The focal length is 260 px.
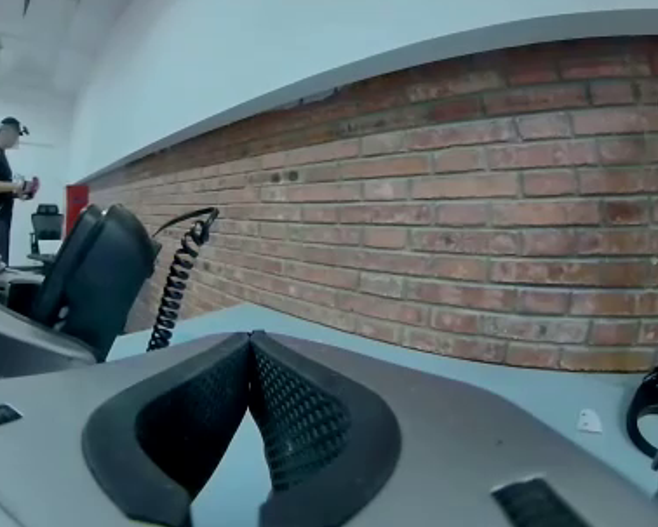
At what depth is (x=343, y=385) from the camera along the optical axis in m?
0.082

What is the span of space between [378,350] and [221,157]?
84.6 centimetres

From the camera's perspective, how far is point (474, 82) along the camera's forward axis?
0.491m

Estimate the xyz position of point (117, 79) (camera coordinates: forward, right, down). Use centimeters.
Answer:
(124.1, -155.3, -136.4)

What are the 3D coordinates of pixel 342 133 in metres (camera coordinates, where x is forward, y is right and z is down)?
(0.663, 0.048, -0.344)

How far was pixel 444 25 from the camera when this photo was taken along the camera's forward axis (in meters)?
0.379

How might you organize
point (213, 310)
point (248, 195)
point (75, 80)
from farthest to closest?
1. point (75, 80)
2. point (213, 310)
3. point (248, 195)

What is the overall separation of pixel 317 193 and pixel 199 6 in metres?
1.019

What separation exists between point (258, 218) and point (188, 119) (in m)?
0.484

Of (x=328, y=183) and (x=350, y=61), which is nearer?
(x=350, y=61)

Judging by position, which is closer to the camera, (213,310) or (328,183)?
(328,183)

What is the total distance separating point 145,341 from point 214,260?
501mm

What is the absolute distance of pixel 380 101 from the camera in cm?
59.7

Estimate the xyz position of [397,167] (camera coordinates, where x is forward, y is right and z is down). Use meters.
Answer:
(0.613, 0.171, -0.219)

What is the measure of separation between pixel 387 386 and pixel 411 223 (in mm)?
582

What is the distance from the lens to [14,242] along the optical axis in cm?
205.5

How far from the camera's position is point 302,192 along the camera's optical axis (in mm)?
751

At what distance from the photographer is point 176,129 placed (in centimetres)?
84.1

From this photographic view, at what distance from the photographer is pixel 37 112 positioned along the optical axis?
197.9 centimetres

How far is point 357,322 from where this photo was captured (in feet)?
2.372

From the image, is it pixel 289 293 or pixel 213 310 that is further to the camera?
pixel 213 310

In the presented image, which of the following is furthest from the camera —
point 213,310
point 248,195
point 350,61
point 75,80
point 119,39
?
point 75,80

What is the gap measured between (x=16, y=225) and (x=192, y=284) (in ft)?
12.428
